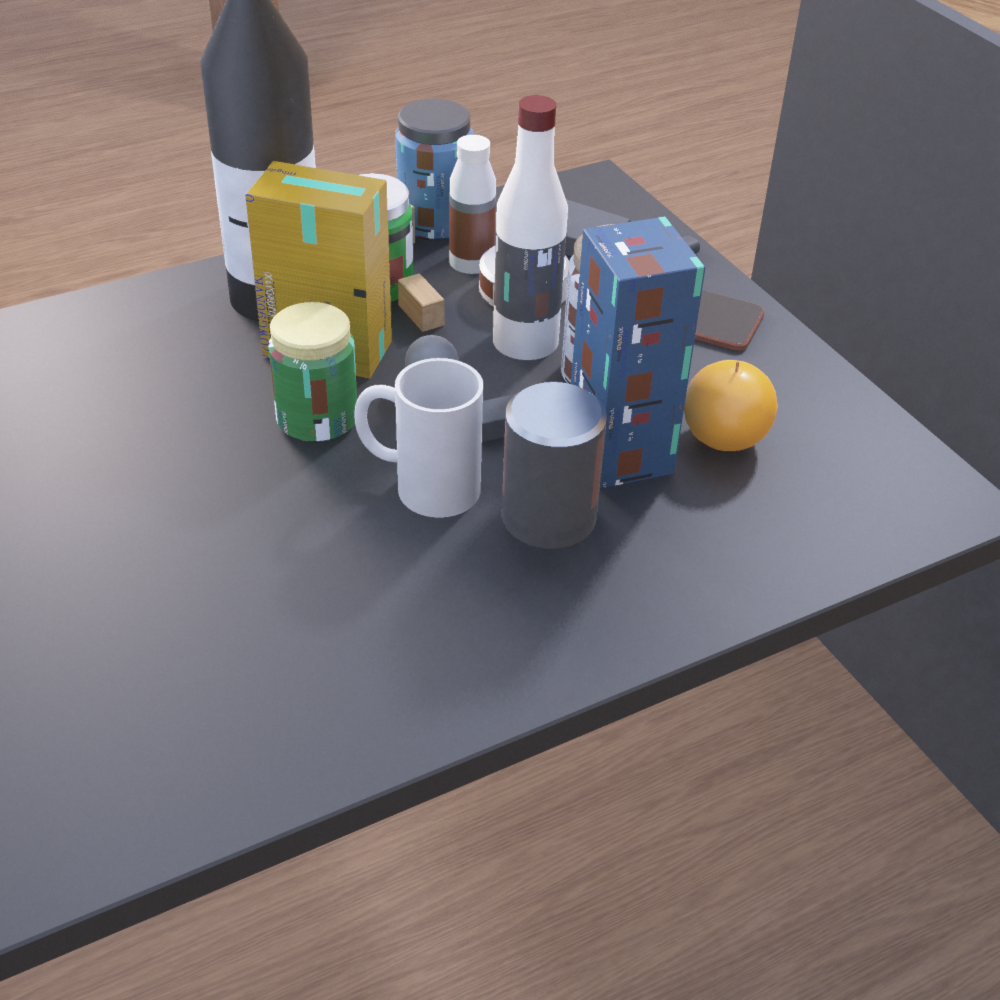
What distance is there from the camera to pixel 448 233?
4.454 ft

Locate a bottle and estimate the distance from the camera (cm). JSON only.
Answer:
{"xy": [530, 240], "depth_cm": 114.0}

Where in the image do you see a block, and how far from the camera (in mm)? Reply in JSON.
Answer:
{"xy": [421, 302], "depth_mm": 1233}

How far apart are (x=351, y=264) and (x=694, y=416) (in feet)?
1.01

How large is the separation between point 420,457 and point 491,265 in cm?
30.9

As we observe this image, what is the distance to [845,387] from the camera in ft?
3.96

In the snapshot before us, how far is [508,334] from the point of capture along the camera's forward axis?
3.973 ft

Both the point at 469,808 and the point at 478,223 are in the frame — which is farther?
the point at 469,808

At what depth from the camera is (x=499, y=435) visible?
3.736ft

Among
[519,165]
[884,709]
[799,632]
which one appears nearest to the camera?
[799,632]

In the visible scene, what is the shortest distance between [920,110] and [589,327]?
0.57 metres

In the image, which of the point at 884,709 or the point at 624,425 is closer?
the point at 624,425

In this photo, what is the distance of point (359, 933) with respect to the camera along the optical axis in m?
1.52

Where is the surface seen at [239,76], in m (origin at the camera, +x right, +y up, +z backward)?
(-0.209, 0.340, -1.096)

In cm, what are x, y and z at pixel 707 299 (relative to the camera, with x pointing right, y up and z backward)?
(19.6, 18.9, -128.8)

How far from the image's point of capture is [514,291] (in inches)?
46.37

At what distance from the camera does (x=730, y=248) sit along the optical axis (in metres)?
2.60

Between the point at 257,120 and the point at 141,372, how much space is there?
0.794 ft

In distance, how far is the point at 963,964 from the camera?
1515 millimetres
